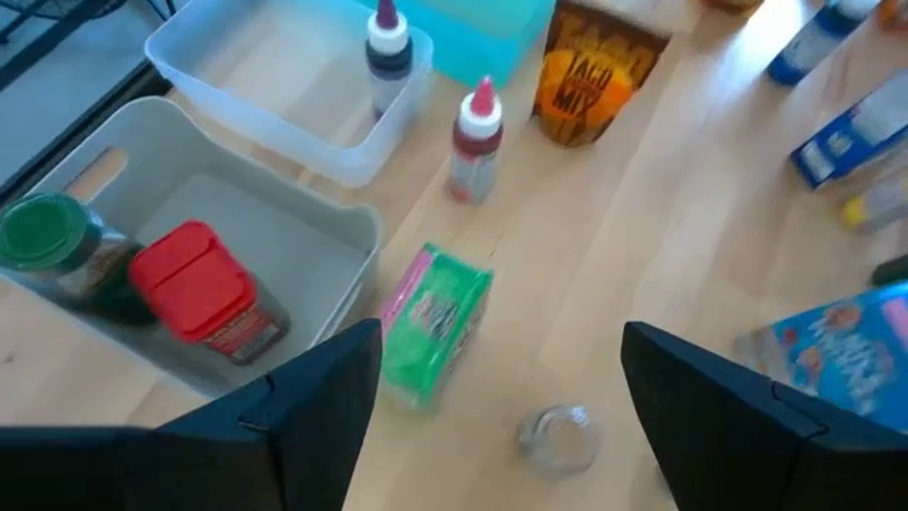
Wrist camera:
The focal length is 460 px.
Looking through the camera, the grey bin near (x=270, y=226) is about 35.6 centimetres away.
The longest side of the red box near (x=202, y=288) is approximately 9.7 centimetres.
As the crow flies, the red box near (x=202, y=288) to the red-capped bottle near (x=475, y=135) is 18.8 centimetres.
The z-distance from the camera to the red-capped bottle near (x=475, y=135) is 30.2 centimetres.
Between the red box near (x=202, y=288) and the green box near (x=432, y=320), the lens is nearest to the green box.
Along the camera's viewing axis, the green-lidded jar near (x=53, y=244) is 22.5 centimetres out.
